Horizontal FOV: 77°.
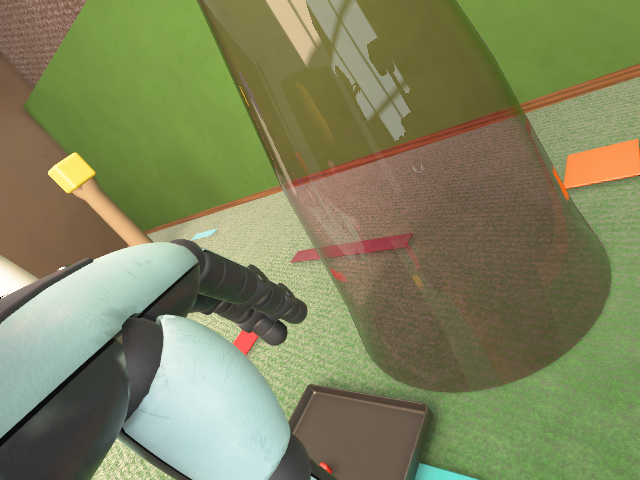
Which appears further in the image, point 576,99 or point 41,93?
point 41,93

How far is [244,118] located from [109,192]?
200.1 cm

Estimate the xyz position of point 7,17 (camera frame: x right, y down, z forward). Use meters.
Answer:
(-2.195, -1.563, 2.809)

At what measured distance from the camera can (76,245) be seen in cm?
335.7

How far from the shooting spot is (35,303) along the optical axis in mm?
65

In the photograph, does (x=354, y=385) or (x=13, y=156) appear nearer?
(x=354, y=385)

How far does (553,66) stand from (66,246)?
3.540 m

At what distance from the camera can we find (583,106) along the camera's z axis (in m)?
0.973

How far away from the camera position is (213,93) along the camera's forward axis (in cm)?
215.4

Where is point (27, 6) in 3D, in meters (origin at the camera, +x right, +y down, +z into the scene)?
(-1.927, -1.539, 2.635)

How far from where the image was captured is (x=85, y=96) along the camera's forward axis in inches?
106.78

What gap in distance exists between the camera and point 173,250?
0.104 meters

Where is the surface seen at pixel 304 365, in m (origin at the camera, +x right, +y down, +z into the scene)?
(-0.031, 0.254, 0.810)

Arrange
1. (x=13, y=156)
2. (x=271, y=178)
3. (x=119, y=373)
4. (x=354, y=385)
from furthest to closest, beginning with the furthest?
(x=13, y=156) → (x=271, y=178) → (x=354, y=385) → (x=119, y=373)

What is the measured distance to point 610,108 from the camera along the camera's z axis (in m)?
0.905

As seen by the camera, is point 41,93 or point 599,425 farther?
point 41,93

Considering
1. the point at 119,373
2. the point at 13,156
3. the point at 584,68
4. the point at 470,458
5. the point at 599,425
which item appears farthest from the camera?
the point at 13,156

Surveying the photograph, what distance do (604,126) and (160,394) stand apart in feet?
3.480

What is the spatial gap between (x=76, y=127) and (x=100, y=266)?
3.570 metres

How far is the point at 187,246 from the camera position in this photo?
0.387 ft

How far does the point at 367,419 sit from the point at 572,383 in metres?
0.286

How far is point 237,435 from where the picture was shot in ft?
0.243

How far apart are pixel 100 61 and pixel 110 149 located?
790 mm
